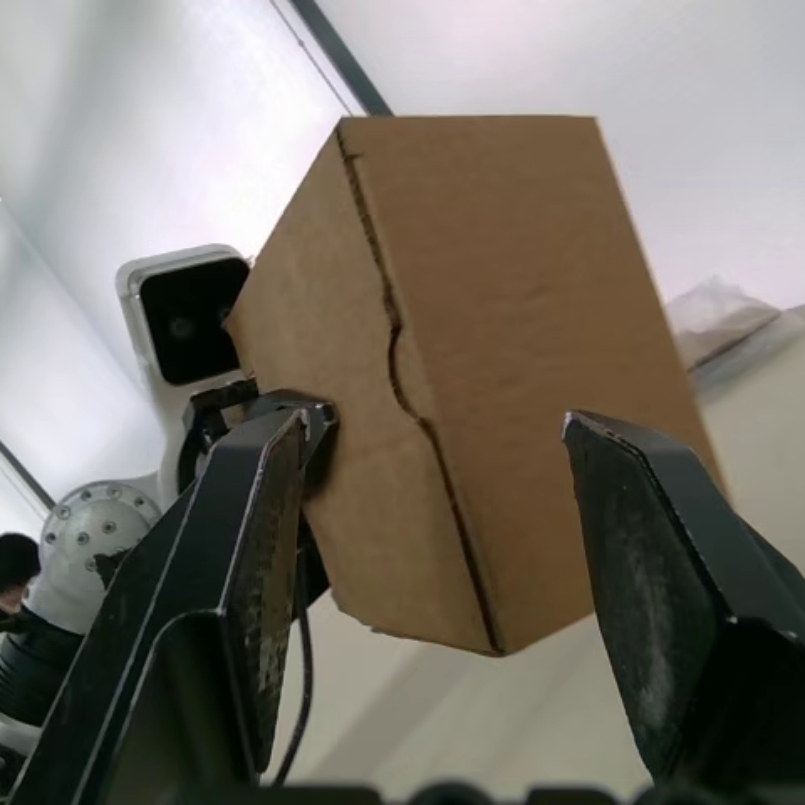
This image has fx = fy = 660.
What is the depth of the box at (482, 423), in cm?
11.1
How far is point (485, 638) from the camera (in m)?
0.11
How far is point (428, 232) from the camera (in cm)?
11.2
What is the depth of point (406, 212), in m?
0.11
